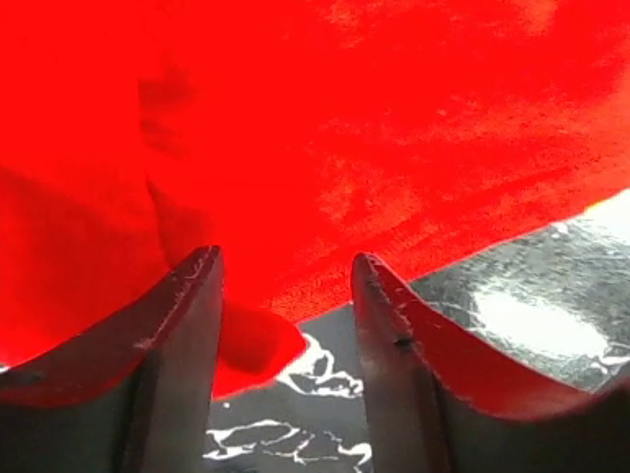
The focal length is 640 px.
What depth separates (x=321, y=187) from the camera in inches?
7.22

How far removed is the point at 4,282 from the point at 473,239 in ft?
0.458

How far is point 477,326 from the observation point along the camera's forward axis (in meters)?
0.243

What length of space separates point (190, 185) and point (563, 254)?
0.134 metres

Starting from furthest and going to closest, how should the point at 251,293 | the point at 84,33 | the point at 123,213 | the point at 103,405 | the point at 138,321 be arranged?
the point at 251,293
the point at 123,213
the point at 84,33
the point at 138,321
the point at 103,405

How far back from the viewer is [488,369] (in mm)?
84

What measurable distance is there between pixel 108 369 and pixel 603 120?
15.5 cm

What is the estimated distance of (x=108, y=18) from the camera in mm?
147

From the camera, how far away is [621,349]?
0.875 feet

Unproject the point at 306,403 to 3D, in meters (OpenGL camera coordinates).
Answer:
(-0.003, -0.064, -0.253)

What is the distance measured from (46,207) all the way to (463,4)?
0.121 m

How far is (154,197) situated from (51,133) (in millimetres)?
33

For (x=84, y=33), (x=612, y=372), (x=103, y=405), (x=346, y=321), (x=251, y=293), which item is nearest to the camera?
(x=103, y=405)

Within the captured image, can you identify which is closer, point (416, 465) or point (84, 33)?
point (416, 465)

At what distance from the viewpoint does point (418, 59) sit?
6.48 inches

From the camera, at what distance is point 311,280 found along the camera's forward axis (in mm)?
201

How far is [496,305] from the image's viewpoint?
23.8 cm

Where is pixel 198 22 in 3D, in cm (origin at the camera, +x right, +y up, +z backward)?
(-2.8, 5.1, -14.8)

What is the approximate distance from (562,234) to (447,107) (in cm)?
7.7

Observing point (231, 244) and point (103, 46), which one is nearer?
point (103, 46)

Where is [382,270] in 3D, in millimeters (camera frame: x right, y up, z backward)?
(14, -7, -132)

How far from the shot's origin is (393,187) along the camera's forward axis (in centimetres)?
18.9
